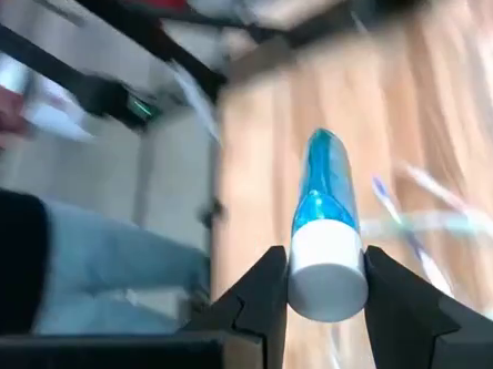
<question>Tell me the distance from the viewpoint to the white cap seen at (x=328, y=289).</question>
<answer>The depth is 9.0 centimetres.</answer>
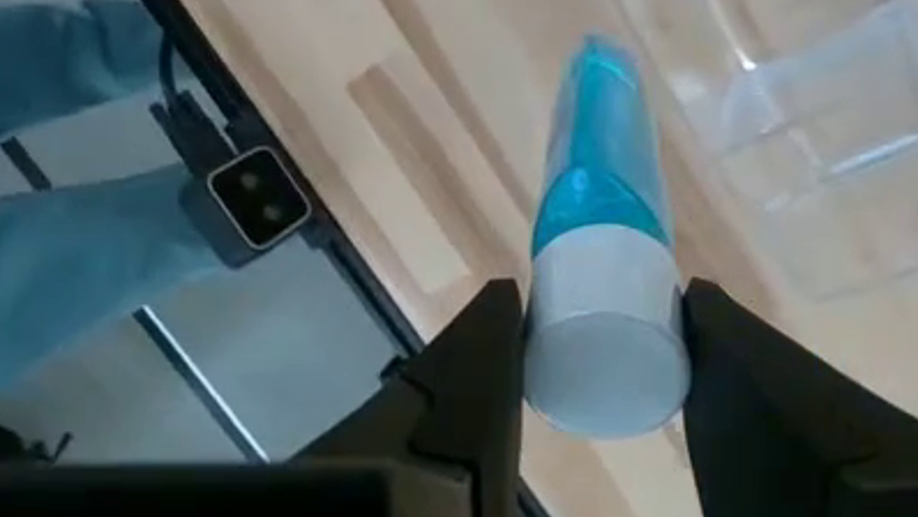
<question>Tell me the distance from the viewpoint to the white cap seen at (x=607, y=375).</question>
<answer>The depth is 9.1 centimetres.</answer>
